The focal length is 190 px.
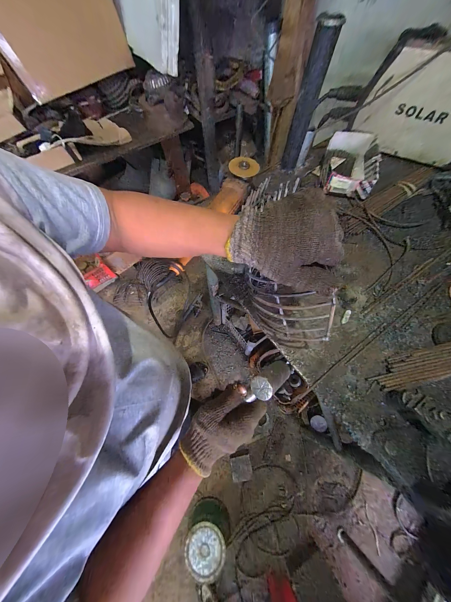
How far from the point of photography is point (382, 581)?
838 millimetres

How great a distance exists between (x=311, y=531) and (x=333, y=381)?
106.1cm

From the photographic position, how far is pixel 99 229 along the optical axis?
0.249 m

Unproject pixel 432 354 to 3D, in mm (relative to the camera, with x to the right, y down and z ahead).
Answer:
(399, 104, 376)

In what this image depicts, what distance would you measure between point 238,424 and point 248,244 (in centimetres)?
24.6

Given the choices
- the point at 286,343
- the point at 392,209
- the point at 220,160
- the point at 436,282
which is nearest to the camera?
the point at 286,343

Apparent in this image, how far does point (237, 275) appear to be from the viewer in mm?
483

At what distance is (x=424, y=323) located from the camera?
1.404 feet

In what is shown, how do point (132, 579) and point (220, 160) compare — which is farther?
point (220, 160)

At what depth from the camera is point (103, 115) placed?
1058 mm

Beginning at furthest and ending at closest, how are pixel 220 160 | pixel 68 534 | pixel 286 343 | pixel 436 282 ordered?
1. pixel 220 160
2. pixel 436 282
3. pixel 286 343
4. pixel 68 534

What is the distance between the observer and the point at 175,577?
0.875m

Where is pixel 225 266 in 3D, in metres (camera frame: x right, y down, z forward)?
(0.000, -0.087, 0.498)

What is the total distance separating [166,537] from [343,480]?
3.758 ft

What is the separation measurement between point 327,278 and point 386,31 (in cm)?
110.9

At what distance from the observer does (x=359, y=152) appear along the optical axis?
654 millimetres

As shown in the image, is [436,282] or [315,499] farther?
[315,499]

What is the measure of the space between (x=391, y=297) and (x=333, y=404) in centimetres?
29.3

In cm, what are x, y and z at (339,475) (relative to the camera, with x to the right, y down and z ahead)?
(57.4, 88.2, 98.4)

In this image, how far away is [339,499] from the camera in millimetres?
944

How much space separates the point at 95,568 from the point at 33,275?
1.008 ft

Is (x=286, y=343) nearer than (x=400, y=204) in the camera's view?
Yes

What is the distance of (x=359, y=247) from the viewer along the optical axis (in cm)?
52.5
